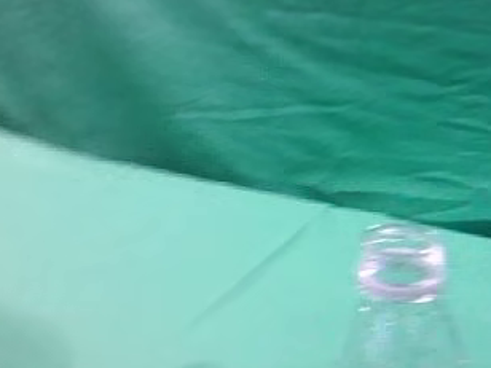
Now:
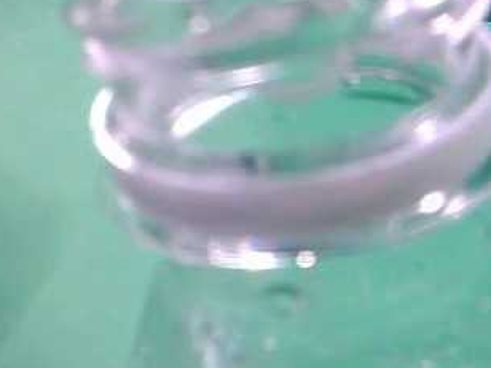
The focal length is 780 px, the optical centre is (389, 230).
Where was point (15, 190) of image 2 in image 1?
[3, 319]
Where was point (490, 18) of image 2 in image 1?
[320, 200]
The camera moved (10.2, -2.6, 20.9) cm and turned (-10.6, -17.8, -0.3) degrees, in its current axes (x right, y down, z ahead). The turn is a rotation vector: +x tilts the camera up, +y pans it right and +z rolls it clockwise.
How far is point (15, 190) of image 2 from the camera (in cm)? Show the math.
Same point in image 1: (3, 319)
Lens distortion: small
Without the rotation = (3, 319) rotated by (10.6, 17.8, 0.3) degrees = (273, 170)
Shift in x = 273 - 15 = 258 px
Pixels from centre = 273 - 389 = -116 px
Depth = (focal length * move right - pixels from centre * move ahead) / shift = (780 * 10.2 - (-116) * 20.9) / 258 = (7956 - (-2424.4)) / 258 = 10380.4 / 258 = 40.2 cm
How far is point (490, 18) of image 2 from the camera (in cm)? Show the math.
Same point in image 1: (320, 200)
Lens distortion: small
Without the rotation = (320, 200) rotated by (10.6, 17.8, 0.3) degrees = (568, 50)
Shift in x = 568 - 490 = 78 px
Pixels from centre = 568 - 389 = 179 px
Depth = (focal length * move right - pixels from centre * move ahead) / shift = (780 * 10.2 - 179 * 20.9) / 78 = (7956 - 3741.1) / 78 = 4214.9 / 78 = 54.0 cm
